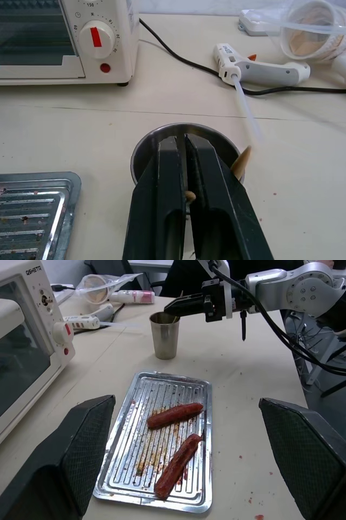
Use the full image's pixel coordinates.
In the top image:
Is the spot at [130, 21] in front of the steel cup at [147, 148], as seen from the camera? no
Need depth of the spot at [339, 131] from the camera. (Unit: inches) 9.8
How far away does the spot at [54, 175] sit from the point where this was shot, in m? 0.203
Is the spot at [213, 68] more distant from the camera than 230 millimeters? yes
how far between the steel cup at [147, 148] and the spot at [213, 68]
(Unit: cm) 25.5
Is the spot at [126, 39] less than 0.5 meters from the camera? yes
